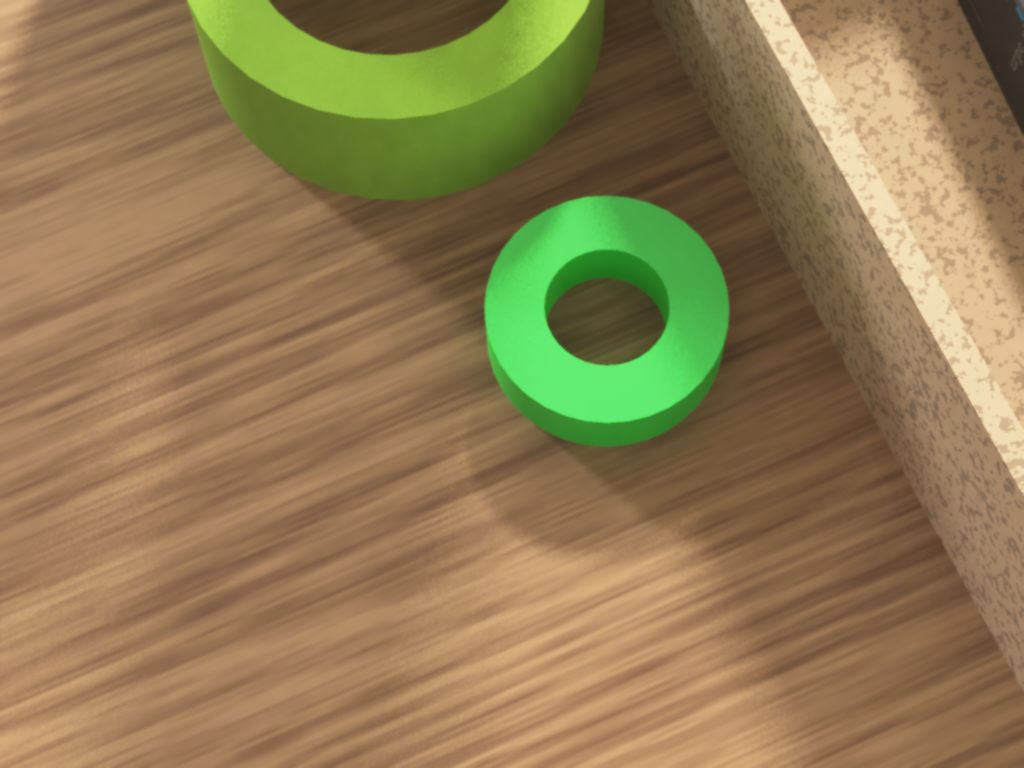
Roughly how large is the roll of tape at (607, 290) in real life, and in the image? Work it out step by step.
Actual span ≈ 6.5 cm
Edges: (607, 196), (607, 446)
Span in pixels = 446 − 196 = 250 px
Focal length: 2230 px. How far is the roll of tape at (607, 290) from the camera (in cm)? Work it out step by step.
Distance from the camera = focal length × actual span ÷ span in pixels = 2230 × 6.5 ÷ 250 = 58.0 cm
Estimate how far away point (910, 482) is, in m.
0.569
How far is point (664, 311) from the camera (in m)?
0.582
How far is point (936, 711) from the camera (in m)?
0.550
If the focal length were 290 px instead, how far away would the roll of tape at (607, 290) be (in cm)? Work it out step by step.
Distance from the camera = focal length × actual span ÷ span in pixels = 290 × 6.5 ÷ 250 = 7.5 cm
